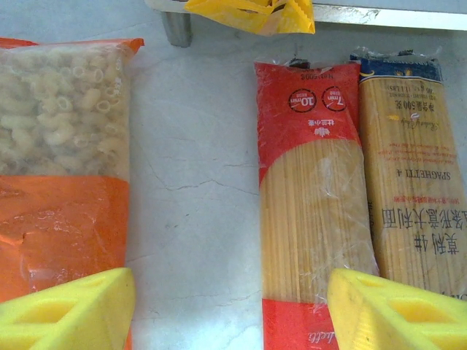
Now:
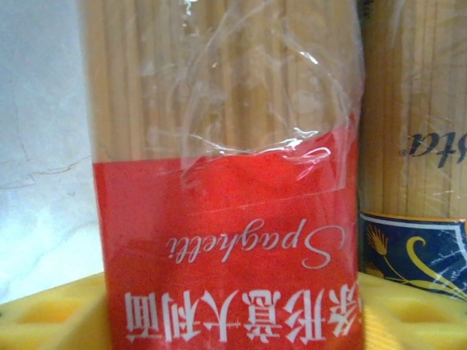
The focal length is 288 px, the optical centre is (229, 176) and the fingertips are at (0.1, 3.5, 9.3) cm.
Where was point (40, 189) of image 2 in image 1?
[234, 306]
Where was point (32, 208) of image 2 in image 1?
[230, 316]
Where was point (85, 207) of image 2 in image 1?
[252, 317]
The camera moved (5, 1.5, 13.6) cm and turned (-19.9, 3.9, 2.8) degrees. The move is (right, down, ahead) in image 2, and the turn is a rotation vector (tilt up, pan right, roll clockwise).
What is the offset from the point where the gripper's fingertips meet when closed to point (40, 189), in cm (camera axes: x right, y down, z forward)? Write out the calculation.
Same point in image 1: (234, 306)
Lens distortion: small
Without the rotation = (234, 306) rotated by (19.9, -3.9, -2.8) degrees = (218, 198)
Shift in x = 218 - 40 = 178 px
Pixels from centre = 218 - 229 = -11 px
Depth = (focal length · move right - pixels from centre · move ahead) / shift = (288 · 5 - (-11) · 13.6) / 178 = (1440 - (-149.6)) / 178 = 1589.6 / 178 = 8.9 cm
Right of the camera = (x - centre x) · depth / focal length = (40 - 229) · 8.9 / 288 = -5.8 cm
Down from the camera = (y - centre y) · depth / focal length = (189 - 176) · 8.9 / 288 = 0.4 cm
From the fingertips = (right, down, depth) - fingertips = (-5.8, 0.4, 8.9) - (0.1, 3.5, 9.3) = (-5.9, -3.1, -0.4) cm
If I closed now, would that point be between the fingertips? no
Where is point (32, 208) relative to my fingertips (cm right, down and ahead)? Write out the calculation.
Same point in image 1: (230, 316)
Lens distortion: small
Without the rotation = (230, 316) rotated by (19.9, -3.9, -2.8) degrees = (215, 207)
Shift in x = 215 - 32 = 183 px
Pixels from centre = 215 - 229 = -14 px
Depth = (focal length · move right - pixels from centre · move ahead) / shift = (288 · 5 - (-14) · 13.6) / 183 = (1440 - (-190.4)) / 183 = 1630.4 / 183 = 8.9 cm
Right of the camera = (x - centre x) · depth / focal length = (32 - 229) · 8.9 / 288 = -6.1 cm
Down from the camera = (y - centre y) · depth / focal length = (208 - 176) · 8.9 / 288 = 1.0 cm
From the fingertips = (right, down, depth) - fingertips = (-6.1, 1.0, 8.9) - (0.1, 3.5, 9.3) = (-6.2, -2.5, -0.4) cm
If I closed now, would that point be between the fingertips? no
